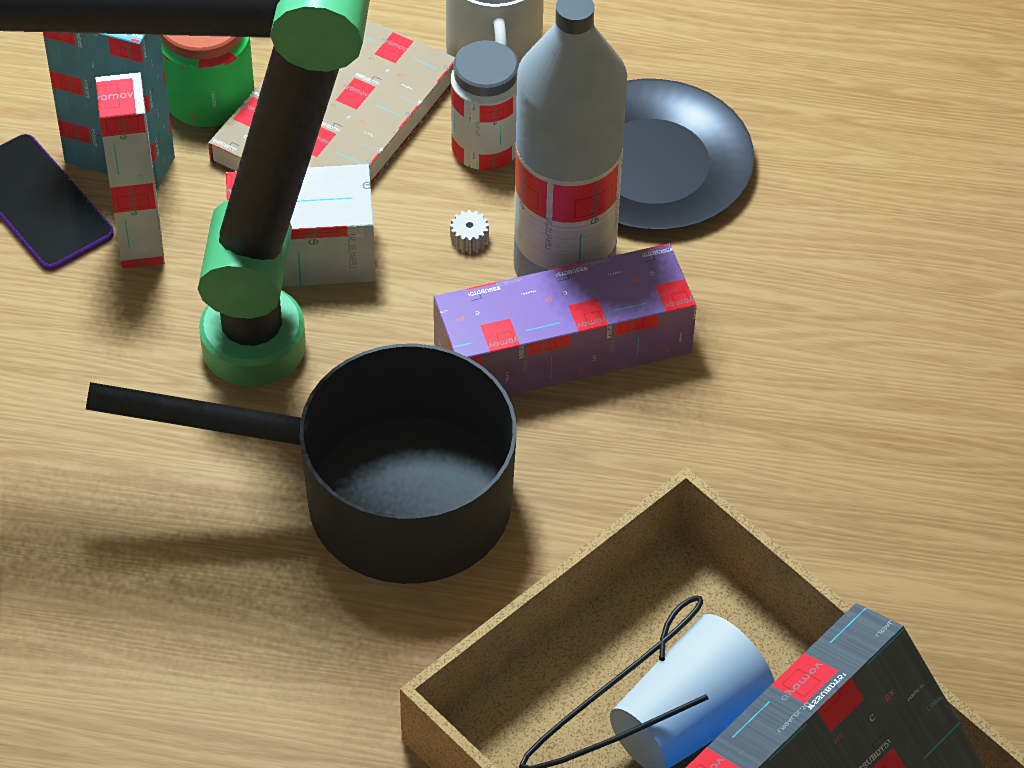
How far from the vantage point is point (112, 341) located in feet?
7.902

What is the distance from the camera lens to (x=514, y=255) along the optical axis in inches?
96.41

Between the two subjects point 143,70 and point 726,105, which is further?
point 726,105

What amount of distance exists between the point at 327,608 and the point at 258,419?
15.9 centimetres

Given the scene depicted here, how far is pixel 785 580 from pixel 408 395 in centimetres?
35.3

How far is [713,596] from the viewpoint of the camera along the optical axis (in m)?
2.258

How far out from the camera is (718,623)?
214.8 centimetres

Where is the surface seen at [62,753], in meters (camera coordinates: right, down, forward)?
(-0.341, 0.280, 2.169)

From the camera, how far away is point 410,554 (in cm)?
223.0

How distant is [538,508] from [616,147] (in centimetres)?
29.9

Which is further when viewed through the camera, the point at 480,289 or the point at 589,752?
the point at 480,289

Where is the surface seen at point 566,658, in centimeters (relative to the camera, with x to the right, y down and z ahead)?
(4.2, 21.3, 222.2)

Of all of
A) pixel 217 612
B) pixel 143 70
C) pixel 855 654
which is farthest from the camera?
pixel 143 70

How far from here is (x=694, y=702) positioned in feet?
6.884

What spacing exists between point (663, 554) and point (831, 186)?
0.424 m

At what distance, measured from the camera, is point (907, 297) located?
8.030ft

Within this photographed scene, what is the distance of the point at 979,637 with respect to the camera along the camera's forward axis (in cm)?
224.2
